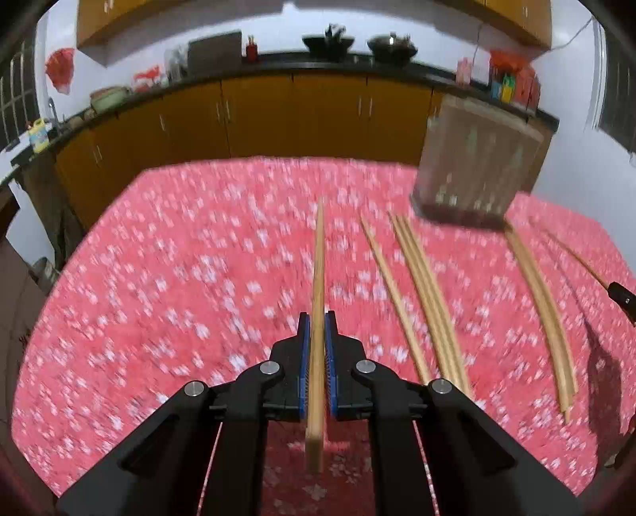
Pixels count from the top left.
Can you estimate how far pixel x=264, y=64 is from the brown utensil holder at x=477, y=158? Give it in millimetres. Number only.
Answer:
1407
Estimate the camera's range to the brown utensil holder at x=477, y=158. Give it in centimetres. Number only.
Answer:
20.2
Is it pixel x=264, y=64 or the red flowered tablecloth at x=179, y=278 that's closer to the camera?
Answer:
red flowered tablecloth at x=179, y=278
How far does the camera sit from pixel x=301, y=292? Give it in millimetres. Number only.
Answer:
195
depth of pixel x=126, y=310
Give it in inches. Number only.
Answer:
6.7
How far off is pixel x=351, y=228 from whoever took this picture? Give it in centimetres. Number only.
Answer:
25.3
